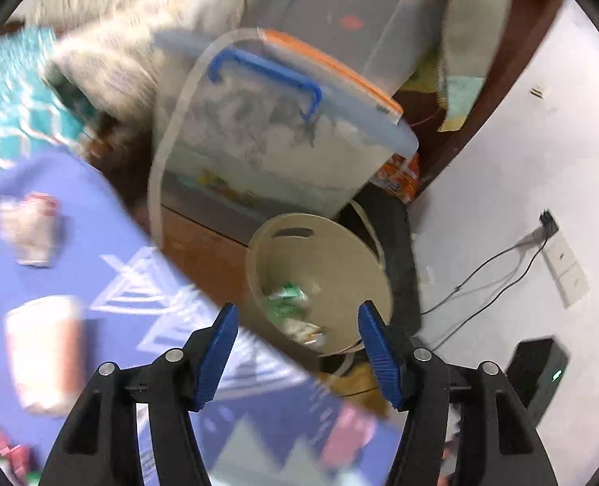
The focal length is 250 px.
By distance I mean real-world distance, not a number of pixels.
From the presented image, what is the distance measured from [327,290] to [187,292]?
0.284 meters

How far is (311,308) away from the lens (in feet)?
1.462

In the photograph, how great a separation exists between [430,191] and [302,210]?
0.890 m

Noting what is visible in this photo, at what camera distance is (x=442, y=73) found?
0.256 metres

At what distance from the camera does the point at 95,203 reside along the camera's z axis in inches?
8.50

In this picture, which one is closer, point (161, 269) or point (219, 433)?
point (219, 433)

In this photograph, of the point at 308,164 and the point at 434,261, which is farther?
the point at 434,261

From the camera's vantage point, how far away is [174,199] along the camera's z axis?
0.479 metres

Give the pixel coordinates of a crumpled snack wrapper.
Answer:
(306, 331)

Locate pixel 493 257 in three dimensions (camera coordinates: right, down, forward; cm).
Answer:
(61.0, 4.1, 59.6)

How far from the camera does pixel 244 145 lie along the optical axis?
0.350 metres

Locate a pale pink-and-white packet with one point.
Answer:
(41, 352)

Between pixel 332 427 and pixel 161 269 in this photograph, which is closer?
pixel 332 427

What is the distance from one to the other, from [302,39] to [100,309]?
0.425 metres

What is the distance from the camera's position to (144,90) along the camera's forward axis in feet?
1.014

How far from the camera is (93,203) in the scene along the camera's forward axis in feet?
0.705

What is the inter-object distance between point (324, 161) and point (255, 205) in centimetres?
15.6

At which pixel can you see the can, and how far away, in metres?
[286, 297], 0.417 metres

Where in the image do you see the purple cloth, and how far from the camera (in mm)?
(116,299), 170 mm

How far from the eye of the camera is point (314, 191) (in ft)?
1.323

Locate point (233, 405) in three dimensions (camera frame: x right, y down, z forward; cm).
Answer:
(-5.2, 12.8, 15.8)
